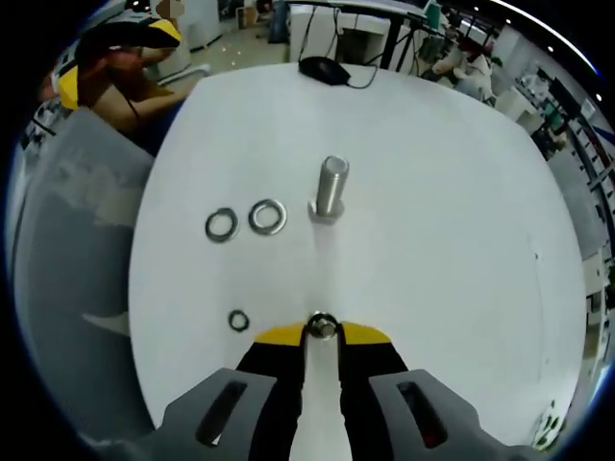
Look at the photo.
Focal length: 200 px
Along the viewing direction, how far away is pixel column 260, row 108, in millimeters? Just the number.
252
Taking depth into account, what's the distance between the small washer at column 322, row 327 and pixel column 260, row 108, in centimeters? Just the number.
29.2
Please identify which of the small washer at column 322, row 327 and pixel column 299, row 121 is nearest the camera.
small washer at column 322, row 327
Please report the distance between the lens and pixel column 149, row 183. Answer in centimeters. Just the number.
19.6
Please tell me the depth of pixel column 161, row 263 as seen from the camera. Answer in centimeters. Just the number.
16.2
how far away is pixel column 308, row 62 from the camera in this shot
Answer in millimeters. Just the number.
283
